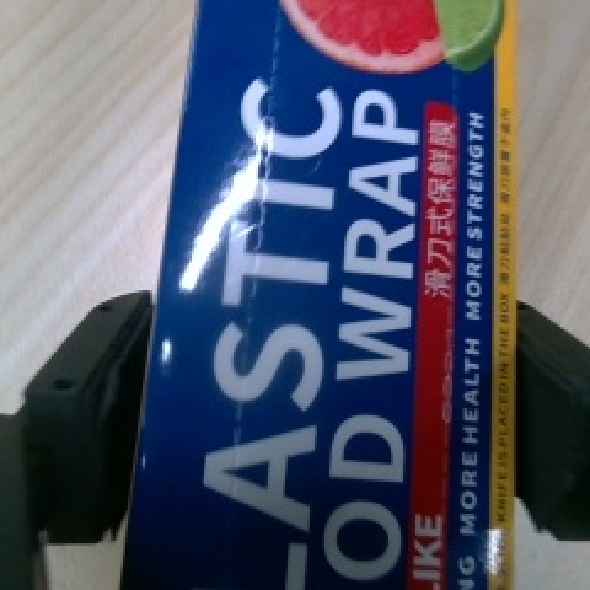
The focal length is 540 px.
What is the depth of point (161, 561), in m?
0.064
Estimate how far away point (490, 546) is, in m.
0.067
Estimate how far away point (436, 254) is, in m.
0.071
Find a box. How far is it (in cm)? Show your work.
Position in the image: (325, 308)
Opposite edges: (158, 295), (515, 295)
Size in pixels = 515 - 158 = 357 px
Real size: about 4.7 cm
Distance = focal length * real size / size in pixels = 540 * 4.7 / 357 = 7.1 cm
